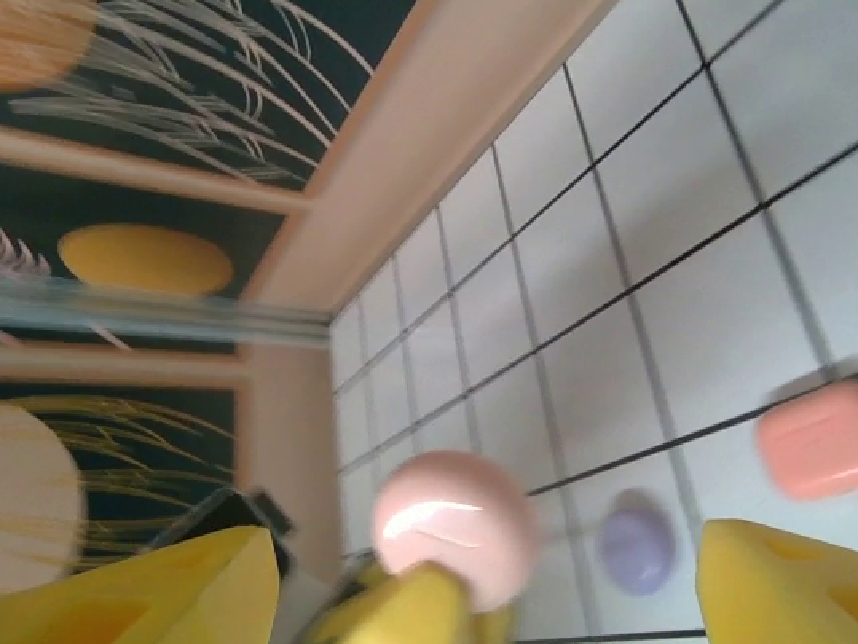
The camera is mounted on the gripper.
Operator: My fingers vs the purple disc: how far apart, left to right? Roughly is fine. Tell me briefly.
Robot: Approximately 91 millimeters right.
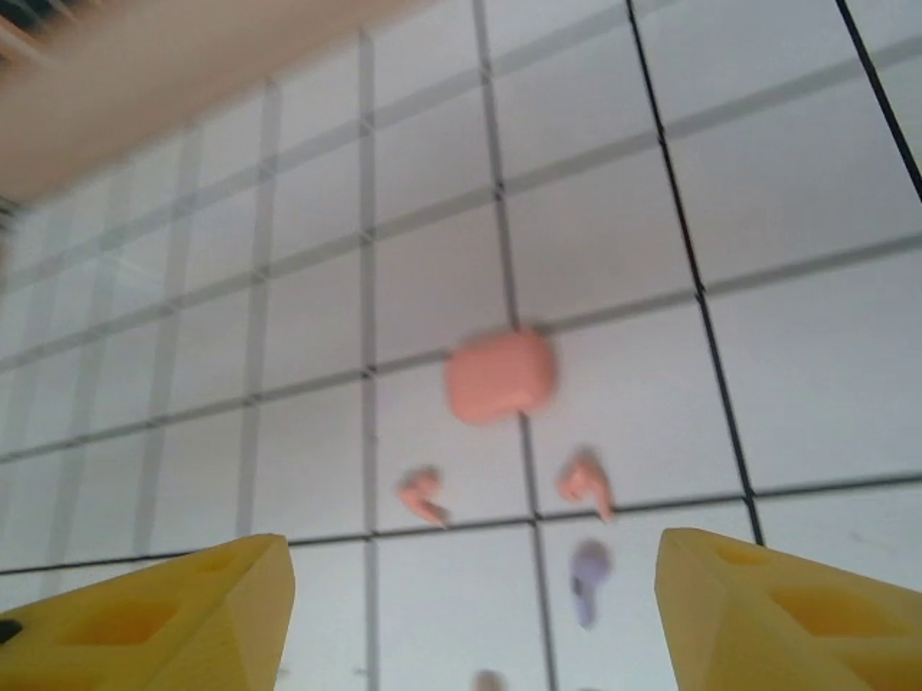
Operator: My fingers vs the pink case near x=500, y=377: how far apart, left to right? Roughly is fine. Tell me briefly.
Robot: Approximately 18 millimeters right.
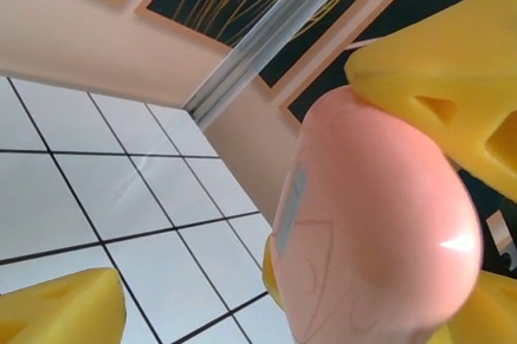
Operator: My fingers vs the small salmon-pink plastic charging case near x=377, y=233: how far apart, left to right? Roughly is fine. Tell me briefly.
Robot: Approximately 13 millimeters right.
